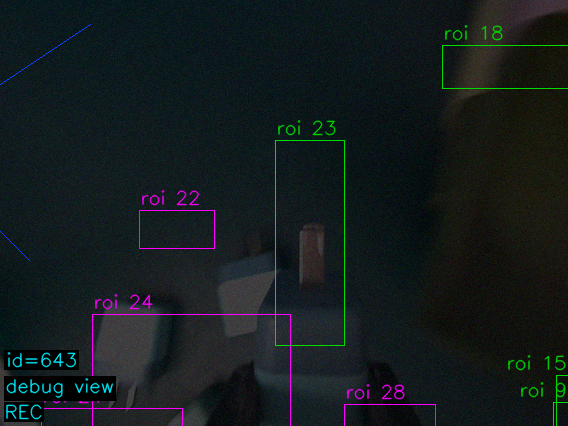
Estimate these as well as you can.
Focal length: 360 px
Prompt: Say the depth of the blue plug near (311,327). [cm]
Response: I'd estimate 8.3cm.

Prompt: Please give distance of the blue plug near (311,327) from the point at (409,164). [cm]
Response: roughly 22.1cm

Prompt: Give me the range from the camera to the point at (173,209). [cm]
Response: It's about 29.3cm away.

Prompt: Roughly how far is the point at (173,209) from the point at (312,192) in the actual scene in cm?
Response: About 11.4cm apart.

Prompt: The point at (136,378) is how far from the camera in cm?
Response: The camera is 24.6cm from the point at (136,378).

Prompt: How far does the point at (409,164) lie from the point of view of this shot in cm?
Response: It's 27.4cm away.

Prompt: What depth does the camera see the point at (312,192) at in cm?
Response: It's 28.0cm away.

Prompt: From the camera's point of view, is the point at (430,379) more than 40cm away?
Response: Nope

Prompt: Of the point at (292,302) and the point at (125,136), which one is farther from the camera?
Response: The point at (125,136) is the farther one.

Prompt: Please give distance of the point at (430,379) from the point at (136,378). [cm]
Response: Just about 19.8cm.

